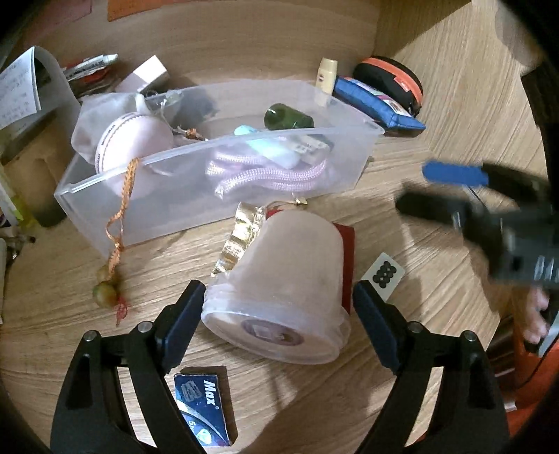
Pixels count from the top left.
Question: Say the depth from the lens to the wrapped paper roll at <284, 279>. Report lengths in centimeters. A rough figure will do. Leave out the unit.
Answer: 8

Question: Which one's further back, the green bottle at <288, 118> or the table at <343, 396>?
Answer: green bottle

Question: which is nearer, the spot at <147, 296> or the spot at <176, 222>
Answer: spot at <147, 296>

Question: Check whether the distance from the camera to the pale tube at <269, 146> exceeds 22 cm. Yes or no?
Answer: No.

